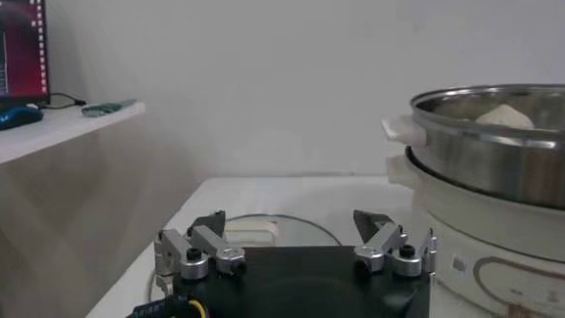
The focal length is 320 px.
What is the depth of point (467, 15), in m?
0.631
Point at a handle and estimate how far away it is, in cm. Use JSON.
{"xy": [404, 132], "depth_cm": 38.9}
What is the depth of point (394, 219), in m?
0.563
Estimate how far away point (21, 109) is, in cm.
51.5
